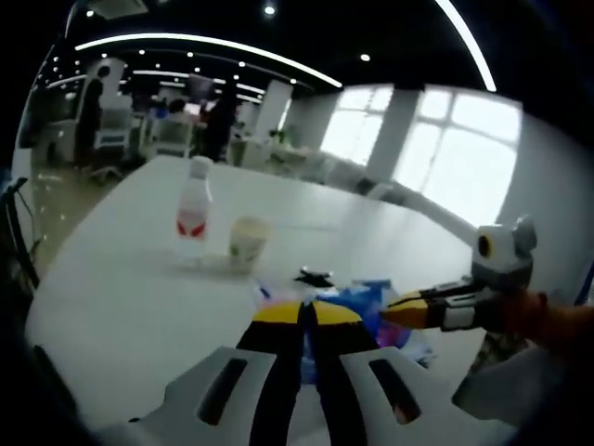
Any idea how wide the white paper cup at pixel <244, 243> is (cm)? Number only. 5.7
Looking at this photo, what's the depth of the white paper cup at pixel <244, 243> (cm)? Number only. 29.3
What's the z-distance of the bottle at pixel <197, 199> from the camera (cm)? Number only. 24.5
